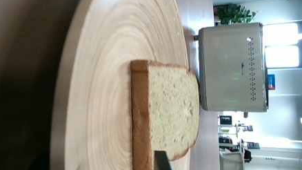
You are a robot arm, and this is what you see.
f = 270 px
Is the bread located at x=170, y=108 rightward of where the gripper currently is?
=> Yep.
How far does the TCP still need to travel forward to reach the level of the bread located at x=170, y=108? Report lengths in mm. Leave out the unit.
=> 142
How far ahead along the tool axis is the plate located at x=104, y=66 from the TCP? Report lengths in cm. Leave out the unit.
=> 4
